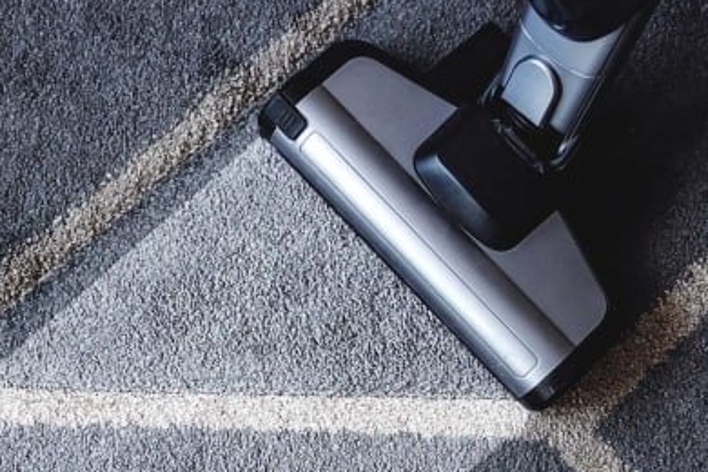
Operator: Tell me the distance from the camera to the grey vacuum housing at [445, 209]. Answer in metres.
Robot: About 1.159 m
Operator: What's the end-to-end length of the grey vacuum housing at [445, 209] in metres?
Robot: About 0.260 m
